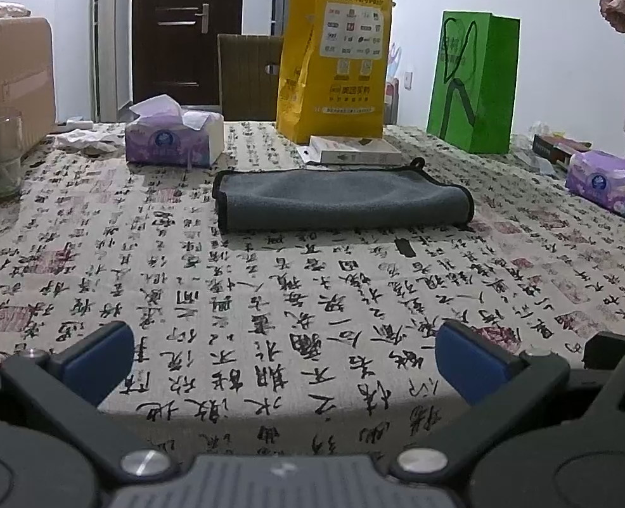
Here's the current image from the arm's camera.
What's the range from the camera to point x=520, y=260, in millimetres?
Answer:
around 467 millimetres
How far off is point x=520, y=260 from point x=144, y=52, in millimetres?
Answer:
around 4907 millimetres
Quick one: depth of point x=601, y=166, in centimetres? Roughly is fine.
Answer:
around 62 centimetres
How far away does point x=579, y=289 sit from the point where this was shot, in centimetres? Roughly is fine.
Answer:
around 42 centimetres
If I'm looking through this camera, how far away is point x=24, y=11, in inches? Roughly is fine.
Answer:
around 25 inches
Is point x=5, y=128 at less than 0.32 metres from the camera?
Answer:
no
